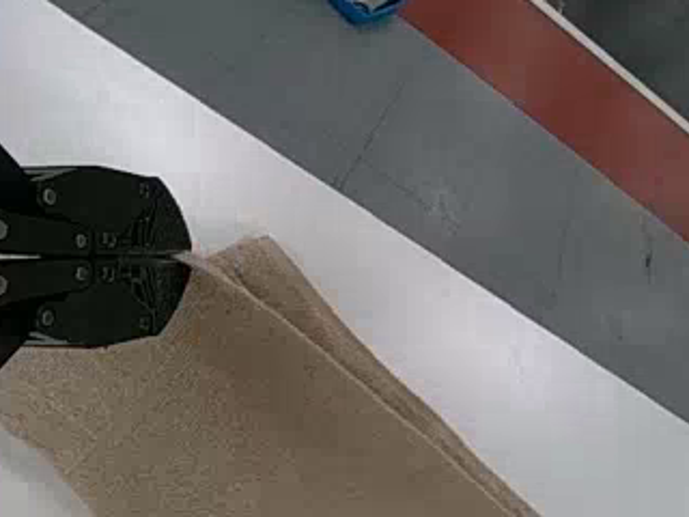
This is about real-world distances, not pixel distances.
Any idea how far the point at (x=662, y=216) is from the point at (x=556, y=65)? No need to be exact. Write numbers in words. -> eighty-seven centimetres
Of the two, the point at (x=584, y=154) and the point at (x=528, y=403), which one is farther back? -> the point at (x=584, y=154)
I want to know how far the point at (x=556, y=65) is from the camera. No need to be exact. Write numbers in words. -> two hundred twenty-four centimetres
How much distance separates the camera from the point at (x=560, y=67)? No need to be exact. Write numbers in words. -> two hundred twenty-five centimetres
